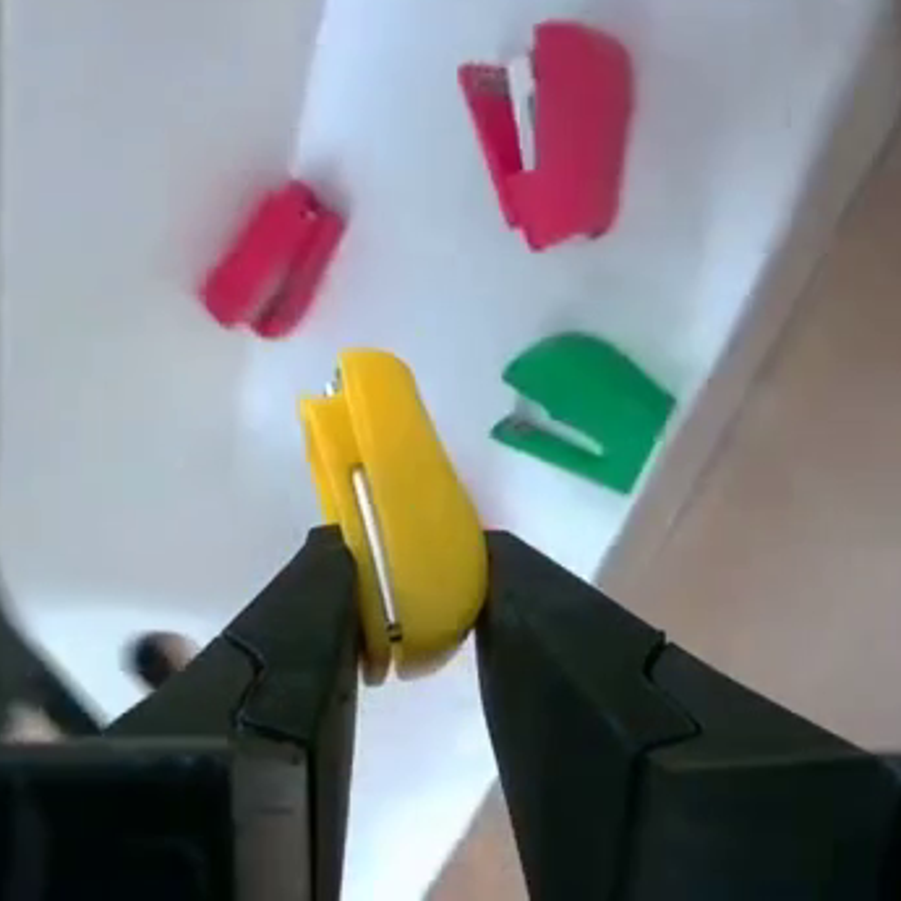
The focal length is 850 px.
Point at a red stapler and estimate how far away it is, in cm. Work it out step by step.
Position in the image: (549, 103)
Opposite edges: (535, 39), (599, 235)
Size in pixels = sqrt((599 - 535)^2 + (235 - 39)^2) = 206 px
Real size: about 3.9 cm
Distance = focal length * real size / size in pixels = 850 * 3.9 / 206 = 16.1 cm
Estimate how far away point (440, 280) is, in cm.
20.3
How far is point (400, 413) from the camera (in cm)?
10.3
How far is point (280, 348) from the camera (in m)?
0.240
